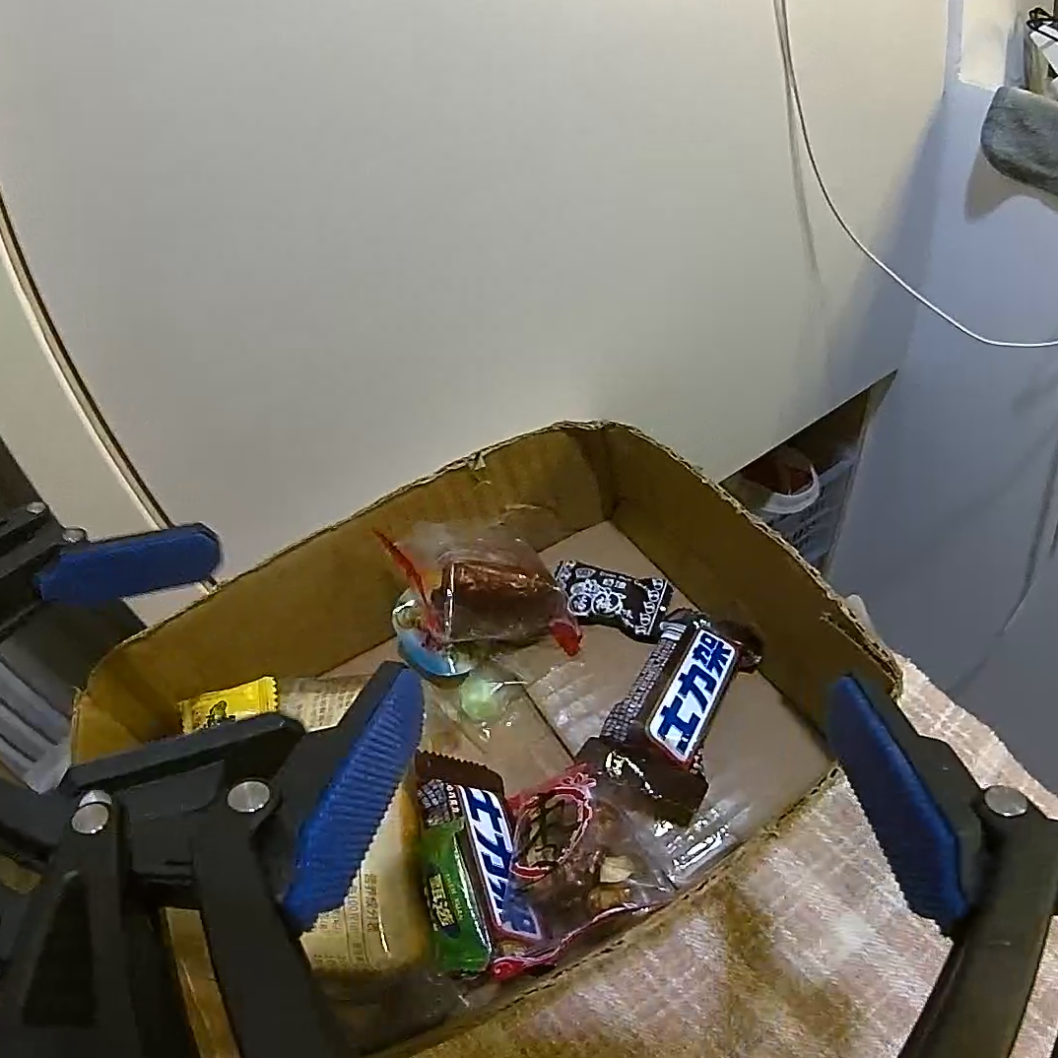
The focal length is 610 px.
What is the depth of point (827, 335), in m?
0.460
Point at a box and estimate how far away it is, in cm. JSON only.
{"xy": [609, 497], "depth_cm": 27.1}
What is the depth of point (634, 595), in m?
0.235
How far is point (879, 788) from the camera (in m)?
0.084
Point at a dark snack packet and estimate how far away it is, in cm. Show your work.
Pixel: (630, 604)
Edge pixels: (565, 591), (664, 611)
Apparent size = √((664 − 565)² + (611 − 591)²) = 101 px
Real size ≈ 4.0 cm
Distance from the camera = focal length × real size / apparent size = 610 × 4.0 / 101 = 24.2 cm
